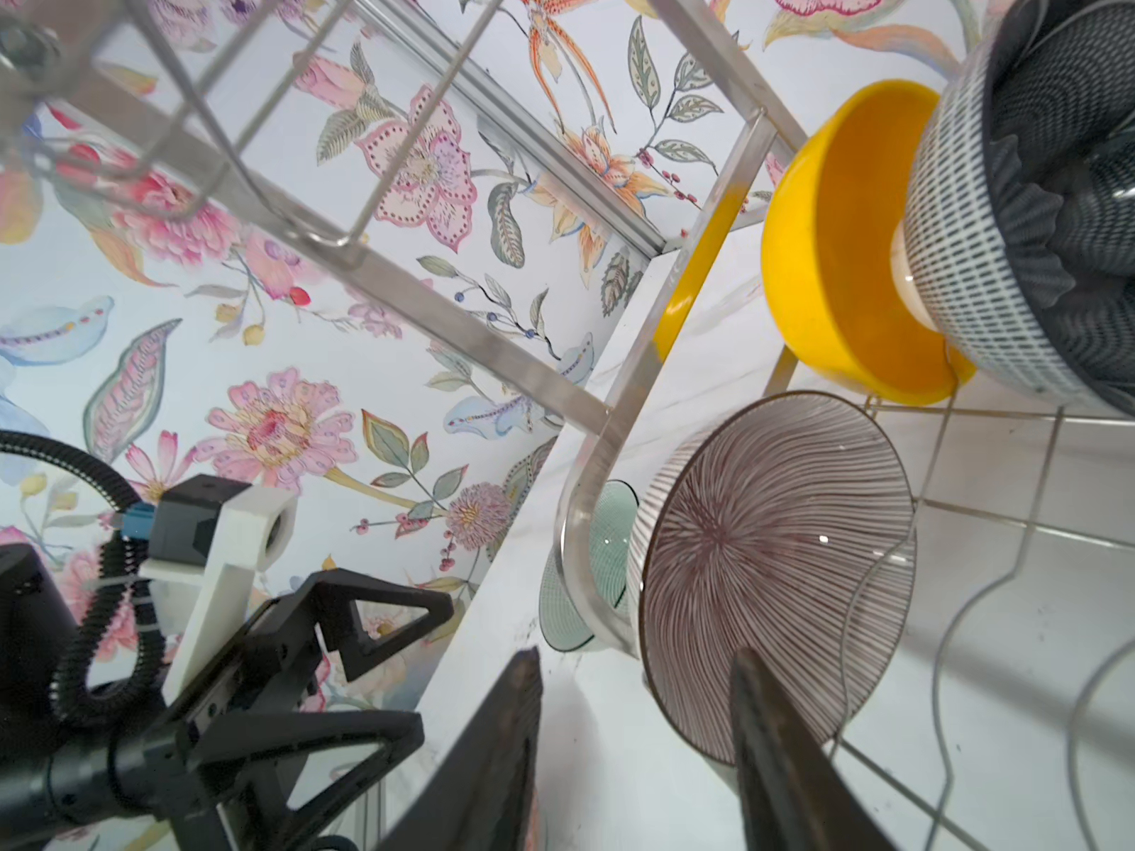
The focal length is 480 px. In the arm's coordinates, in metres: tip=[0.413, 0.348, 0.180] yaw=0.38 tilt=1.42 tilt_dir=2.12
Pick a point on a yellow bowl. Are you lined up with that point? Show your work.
Yellow bowl: pixel (821, 296)
Where the gripper would land if lowered straight down: (979, 819)
Offset right in the picture ~ 0.063 m (measured in the arm's xy plane; from this camera angle, the point appears left of the landing spot)
Offset up in the picture ~ 0.100 m
Picture right, in the arm's axes = (cos(yaw), sin(yaw)) = (cos(0.38), sin(0.38)) = (0.929, 0.371)
Picture up, in the arm's axes = (-sin(yaw), cos(yaw)) = (-0.371, 0.929)
Move = offset right * picture right + offset up * picture up = 0.063 * (0.929, 0.371) + 0.100 * (-0.371, 0.929) = (0.021, 0.116) m
New position = tip + move = (0.413, 0.348) + (0.021, 0.116) = (0.434, 0.464) m
Length of the move = sqrt(0.021**2 + 0.116**2) = 0.118 m
Lined up (within 0.02 m)? 0.118 >= 0.02, so no
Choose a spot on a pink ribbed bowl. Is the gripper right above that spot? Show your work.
Pink ribbed bowl: pixel (775, 562)
Where the gripper would land if lowered straight down: (979, 819)
Offset right in the picture ~ -0.013 m
Offset up in the picture ~ 0.072 m
Picture right, in the arm's axes = (cos(yaw), sin(yaw)) = (cos(0.38), sin(0.38)) = (0.929, 0.371)
Picture up, in the arm's axes = (-sin(yaw), cos(yaw)) = (-0.371, 0.929)
Move = offset right * picture right + offset up * picture up = -0.013 * (0.929, 0.371) + 0.072 * (-0.371, 0.929) = (-0.039, 0.062) m
New position = tip + move = (0.413, 0.348) + (-0.039, 0.062) = (0.374, 0.410) m
Length of the move = sqrt((-0.039)**2 + 0.062**2) = 0.073 m
Lined up (within 0.02 m)? 0.073 >= 0.02, so no
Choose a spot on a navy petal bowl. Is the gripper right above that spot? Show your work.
Navy petal bowl: pixel (1116, 221)
Where the gripper would land if lowered straight down: (979, 819)
Offset right in the picture ~ 0.143 m
Offset up in the picture ~ 0.119 m
Picture right, in the arm's axes = (cos(yaw), sin(yaw)) = (cos(0.38), sin(0.38)) = (0.929, 0.371)
Picture up, in the arm's axes = (-sin(yaw), cos(yaw)) = (-0.371, 0.929)
Move = offset right * picture right + offset up * picture up = 0.143 * (0.929, 0.371) + 0.119 * (-0.371, 0.929) = (0.089, 0.164) m
New position = tip + move = (0.413, 0.348) + (0.089, 0.164) = (0.502, 0.512) m
Length of the move = sqrt(0.089**2 + 0.164**2) = 0.187 m
Lined up (within 0.02 m)? 0.187 >= 0.02, so no
